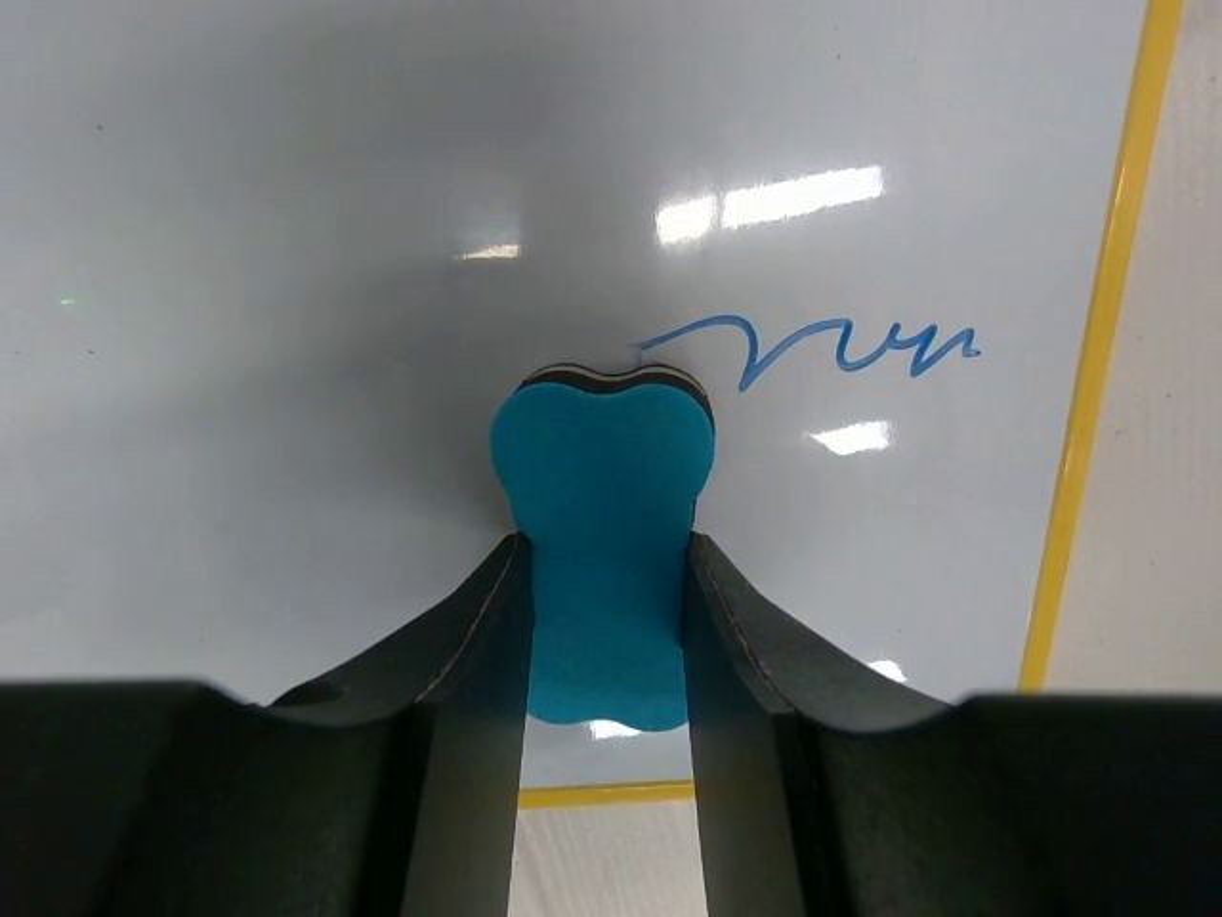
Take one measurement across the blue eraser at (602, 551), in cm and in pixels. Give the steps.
Physical size ≈ 7.3 cm
Edges: (602, 375), (602, 719)
Apparent size = 719 − 375 = 344 px
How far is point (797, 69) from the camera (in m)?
0.142
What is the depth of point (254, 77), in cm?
13.5
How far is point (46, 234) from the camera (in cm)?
14.0
